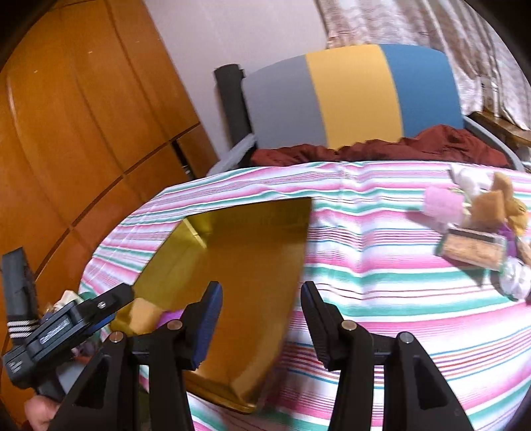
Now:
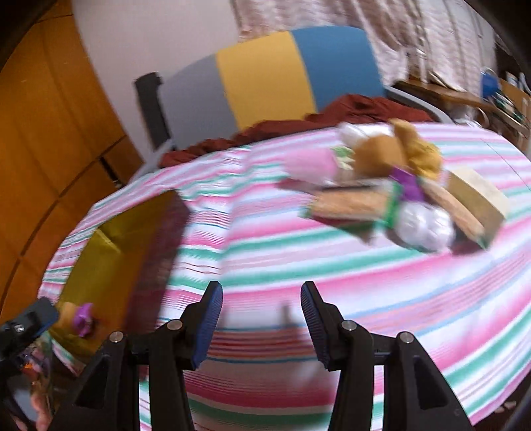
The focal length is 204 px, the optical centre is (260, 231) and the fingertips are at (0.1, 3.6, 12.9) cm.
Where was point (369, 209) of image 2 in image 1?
[491, 261]
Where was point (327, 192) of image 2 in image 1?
[455, 235]
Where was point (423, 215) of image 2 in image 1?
[517, 271]
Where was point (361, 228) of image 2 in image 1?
[475, 273]
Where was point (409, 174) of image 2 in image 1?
[510, 230]
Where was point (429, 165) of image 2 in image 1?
[521, 223]
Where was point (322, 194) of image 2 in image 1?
[451, 236]
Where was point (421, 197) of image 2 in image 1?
[515, 252]
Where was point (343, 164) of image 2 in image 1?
[463, 208]
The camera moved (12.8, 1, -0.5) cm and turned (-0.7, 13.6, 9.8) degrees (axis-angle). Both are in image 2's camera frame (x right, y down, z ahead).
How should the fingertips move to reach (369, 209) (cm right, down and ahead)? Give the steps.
In image 1: (491, 261)
Lens distortion: too large to triangulate
Estimated depth ≈ 17.4 cm
Right of the camera ≈ 10.4 cm
Down from the camera ≈ -2.1 cm
From the fingertips = (right, down, depth) - fingertips = (10.4, -2.1, 17.4) - (0.1, 3.6, 12.9) = (10.3, -5.7, 4.5) cm
Would closing now pinch that exact spot? no
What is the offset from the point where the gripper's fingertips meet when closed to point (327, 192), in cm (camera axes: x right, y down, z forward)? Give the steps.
In image 1: (455, 235)
Lens distortion: too large to triangulate
Estimated depth ≈ 23.1 cm
Right of the camera ≈ 8.0 cm
Down from the camera ≈ -4.6 cm
From the fingertips = (right, down, depth) - fingertips = (8.0, -4.6, 23.1) - (0.1, 3.6, 12.9) = (7.9, -8.2, 10.2) cm
Would closing now pinch that exact spot? no
